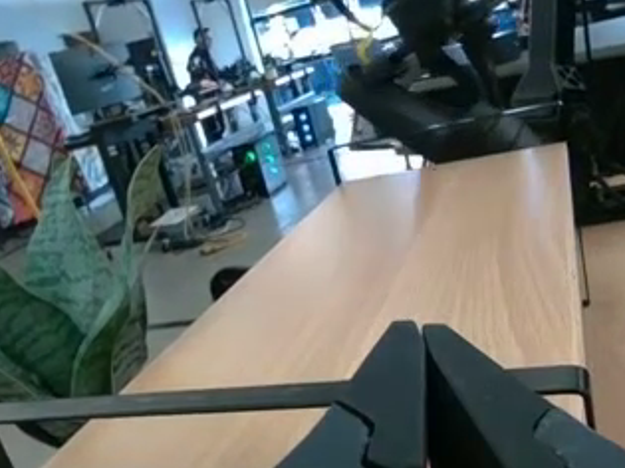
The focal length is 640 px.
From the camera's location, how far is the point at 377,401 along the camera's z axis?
0.07 meters

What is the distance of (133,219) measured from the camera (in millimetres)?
317

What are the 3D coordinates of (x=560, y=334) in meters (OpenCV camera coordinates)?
(0.087, 0.035, 0.220)

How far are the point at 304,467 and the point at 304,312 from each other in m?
0.25

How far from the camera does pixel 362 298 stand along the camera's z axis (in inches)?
11.93

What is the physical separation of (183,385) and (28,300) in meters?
0.11

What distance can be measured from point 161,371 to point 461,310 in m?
0.13

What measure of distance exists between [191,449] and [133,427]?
0.04 metres

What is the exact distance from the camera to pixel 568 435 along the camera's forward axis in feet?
0.21

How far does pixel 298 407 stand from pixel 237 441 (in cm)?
2.4

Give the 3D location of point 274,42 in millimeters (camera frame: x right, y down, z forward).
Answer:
(-252, -1320, 4456)

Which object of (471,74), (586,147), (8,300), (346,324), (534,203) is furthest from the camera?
(586,147)

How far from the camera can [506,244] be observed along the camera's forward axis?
0.32m

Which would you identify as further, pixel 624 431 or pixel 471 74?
pixel 471 74

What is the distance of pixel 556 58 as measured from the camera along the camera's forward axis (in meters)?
0.62

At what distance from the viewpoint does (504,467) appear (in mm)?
62

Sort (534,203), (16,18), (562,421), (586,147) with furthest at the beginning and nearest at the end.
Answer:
(16,18) → (586,147) → (534,203) → (562,421)

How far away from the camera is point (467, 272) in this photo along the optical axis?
296 millimetres

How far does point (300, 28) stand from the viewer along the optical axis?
443.5 centimetres

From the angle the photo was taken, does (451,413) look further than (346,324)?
No

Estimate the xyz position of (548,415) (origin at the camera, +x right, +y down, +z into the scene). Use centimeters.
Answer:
(2.6, 2.0, 6.9)

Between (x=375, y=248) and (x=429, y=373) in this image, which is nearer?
(x=429, y=373)

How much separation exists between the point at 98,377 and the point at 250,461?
0.15 metres
